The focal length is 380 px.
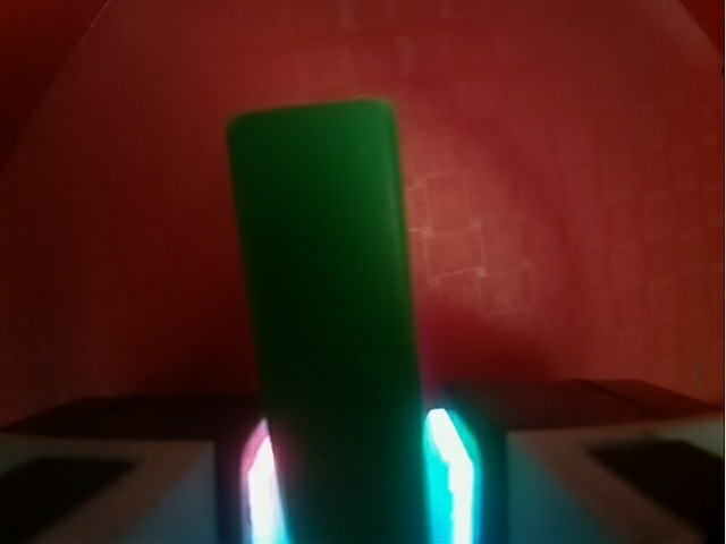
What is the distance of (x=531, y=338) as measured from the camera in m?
0.07

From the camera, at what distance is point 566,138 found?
0.06 metres

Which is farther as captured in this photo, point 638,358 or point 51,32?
point 638,358

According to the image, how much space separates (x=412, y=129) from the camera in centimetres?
6.0

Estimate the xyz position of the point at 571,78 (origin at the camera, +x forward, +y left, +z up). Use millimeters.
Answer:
(60, -38, 34)

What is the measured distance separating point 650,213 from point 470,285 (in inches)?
1.48

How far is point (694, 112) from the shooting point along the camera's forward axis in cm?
6.4

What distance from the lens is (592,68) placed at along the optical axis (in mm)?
60

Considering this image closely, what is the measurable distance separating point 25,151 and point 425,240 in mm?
66

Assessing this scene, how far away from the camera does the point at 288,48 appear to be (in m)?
0.06

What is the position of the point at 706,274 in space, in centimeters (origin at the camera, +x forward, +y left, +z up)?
(6.8, -7.3, 0.1)

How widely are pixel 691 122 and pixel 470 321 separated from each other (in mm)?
58

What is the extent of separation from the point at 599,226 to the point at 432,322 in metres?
0.04

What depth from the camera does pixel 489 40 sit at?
0.190ft

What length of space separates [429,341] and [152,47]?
65 millimetres

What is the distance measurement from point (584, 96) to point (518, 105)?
1.3 cm

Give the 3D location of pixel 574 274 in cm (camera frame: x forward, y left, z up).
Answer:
(6.5, -4.1, 0.0)

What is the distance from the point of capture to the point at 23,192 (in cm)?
5.5

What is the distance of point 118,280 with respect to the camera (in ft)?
0.19
